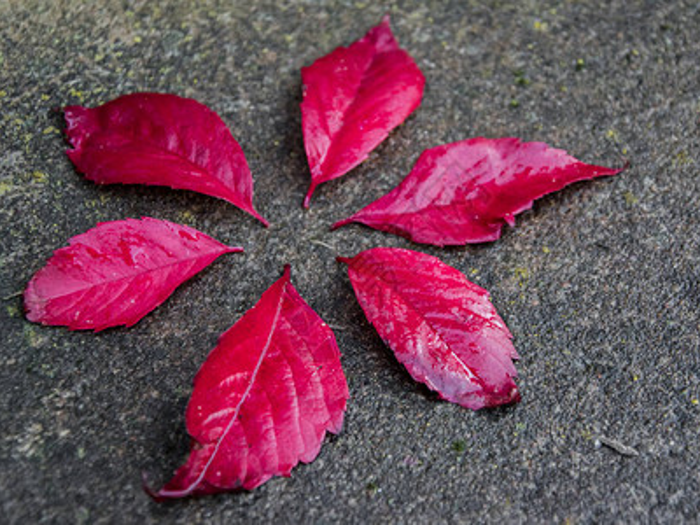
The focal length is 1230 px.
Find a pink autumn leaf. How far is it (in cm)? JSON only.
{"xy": [473, 191], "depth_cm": 35.0}
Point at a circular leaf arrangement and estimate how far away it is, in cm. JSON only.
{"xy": [282, 331], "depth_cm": 32.0}
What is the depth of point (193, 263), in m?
0.337
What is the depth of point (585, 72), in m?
0.391
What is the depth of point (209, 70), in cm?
38.7
